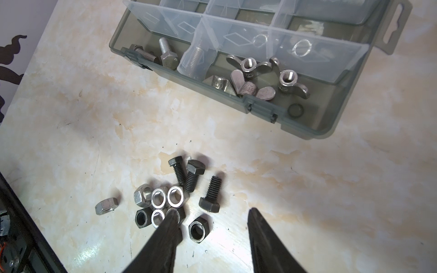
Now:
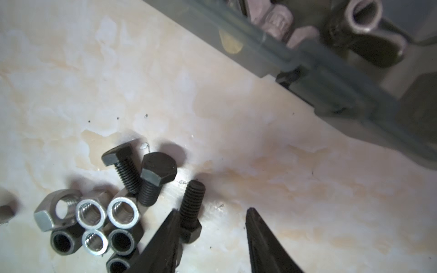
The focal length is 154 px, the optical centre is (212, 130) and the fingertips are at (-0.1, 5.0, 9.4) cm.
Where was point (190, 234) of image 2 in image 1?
[212, 205]
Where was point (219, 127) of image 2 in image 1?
[229, 143]
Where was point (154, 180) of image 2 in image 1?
[192, 170]
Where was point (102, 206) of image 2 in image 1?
[164, 193]
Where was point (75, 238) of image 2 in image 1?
[148, 216]
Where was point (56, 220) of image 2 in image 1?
[143, 198]
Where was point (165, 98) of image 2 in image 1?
[200, 131]
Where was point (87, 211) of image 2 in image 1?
[156, 196]
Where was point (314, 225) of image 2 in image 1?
[302, 209]
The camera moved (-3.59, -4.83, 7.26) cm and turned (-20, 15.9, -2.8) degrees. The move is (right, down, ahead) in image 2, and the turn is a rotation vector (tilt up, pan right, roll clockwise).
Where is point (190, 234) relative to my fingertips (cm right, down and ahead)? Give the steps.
In image 1: (212, 205)
Lens distortion: small
Corrected for the turn = (212, 205) rotated by (20, -15.9, 2.8) degrees = (168, 146)
Parallax in y = 146 - 234 = -88 px
Pixels from centre = 146 - 130 = 16 px
Depth = (focal length · move down - pixels from centre · move ahead) / parallax = (154 · (-4.83) - 16 · 7.26) / (-88) = (-743.82 - 116.16) / (-88) = -859.98 / (-88) = 9.8 cm
Right of the camera ≈ -1.4 cm
Down from the camera ≈ 6.3 cm
From the fingertips = (right, down, depth) - fingertips = (-1.4, 6.3, 9.8) - (-0.1, 5.0, 9.4) = (-1.3, 1.3, 0.4) cm
Between the fingers? maybe
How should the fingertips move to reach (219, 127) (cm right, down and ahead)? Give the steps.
In image 1: (229, 143)
Lens distortion: small
Corrected for the turn = (229, 143) rotated by (20, -15.9, 2.8) degrees = (186, 88)
Parallax in y = 88 - 127 = -39 px
Pixels from centre = 88 - 130 = -42 px
Depth = (focal length · move down - pixels from centre · move ahead) / parallax = (154 · (-4.83) - (-42) · 7.26) / (-39) = (-743.82 - (-304.92)) / (-39) = -438.9 / (-39) = 11.3 cm
Right of the camera = (x - centre x) · depth / focal length = (219 - 212) · 11.3 / 154 = 0.5 cm
Down from the camera = (y - centre y) · depth / focal length = (127 - 130) · 11.3 / 154 = -0.2 cm
From the fingertips = (right, down, depth) - fingertips = (0.5, -0.2, 11.3) - (-0.1, 5.0, 9.4) = (0.6, -5.2, 1.9) cm
Between the fingers? no
